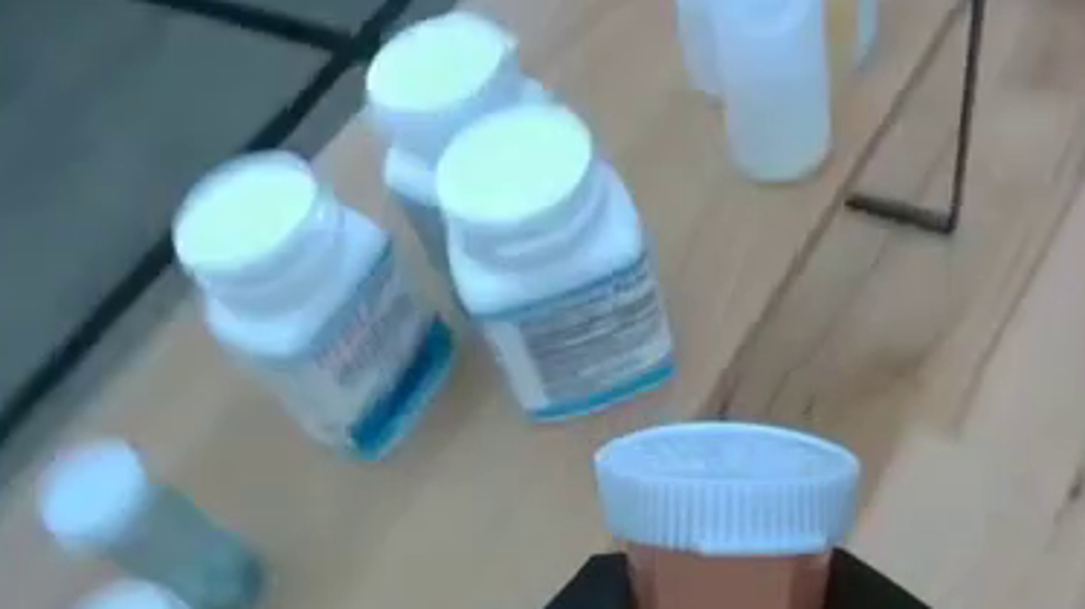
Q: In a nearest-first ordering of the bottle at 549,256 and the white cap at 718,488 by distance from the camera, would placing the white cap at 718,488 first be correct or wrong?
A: correct
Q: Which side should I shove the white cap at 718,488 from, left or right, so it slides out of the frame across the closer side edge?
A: left
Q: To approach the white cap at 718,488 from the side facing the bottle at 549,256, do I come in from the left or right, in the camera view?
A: left
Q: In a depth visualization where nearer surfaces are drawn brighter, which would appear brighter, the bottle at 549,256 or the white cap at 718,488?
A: the white cap
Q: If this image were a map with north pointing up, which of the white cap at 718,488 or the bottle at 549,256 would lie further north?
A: the bottle
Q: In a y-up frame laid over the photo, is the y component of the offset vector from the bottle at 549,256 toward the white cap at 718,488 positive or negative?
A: negative
